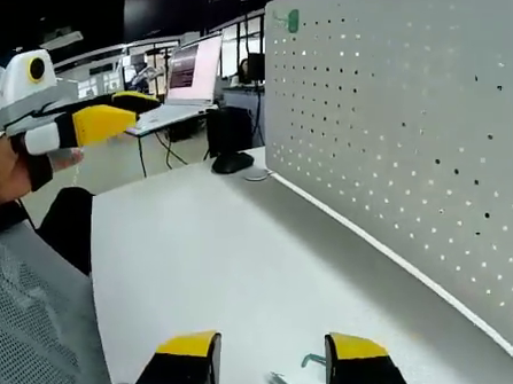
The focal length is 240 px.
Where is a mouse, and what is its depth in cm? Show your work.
Pixel: (227, 163)
Opposite edges: (212, 165), (252, 161)
Apparent size = sqrt((252 - 212)^2 + (165 - 161)^2) = 40 px
Real size: about 9.3 cm
Distance from the camera = focal length * real size / apparent size = 240 * 9.3 / 40 = 55.8 cm
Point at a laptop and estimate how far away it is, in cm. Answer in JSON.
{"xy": [194, 62], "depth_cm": 65.3}
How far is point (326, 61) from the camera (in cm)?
28.2
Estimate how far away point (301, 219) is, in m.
0.385
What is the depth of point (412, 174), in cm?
24.4
